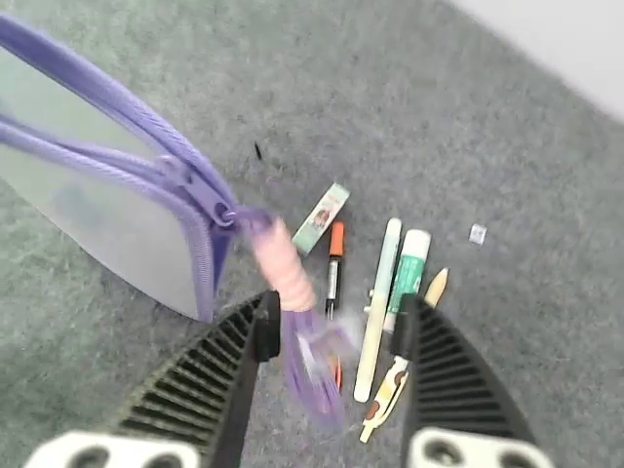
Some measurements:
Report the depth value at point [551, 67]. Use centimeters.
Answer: Looks like 42.2 cm.
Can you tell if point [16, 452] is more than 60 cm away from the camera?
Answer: Nope.
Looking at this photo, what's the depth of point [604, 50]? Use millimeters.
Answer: Maybe 386 mm.
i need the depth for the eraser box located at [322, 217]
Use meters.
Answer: It's roughly 0.356 m from the lens.
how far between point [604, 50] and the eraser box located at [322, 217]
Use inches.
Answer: It comes to 11.4 in.
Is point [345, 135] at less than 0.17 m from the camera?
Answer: Nope.
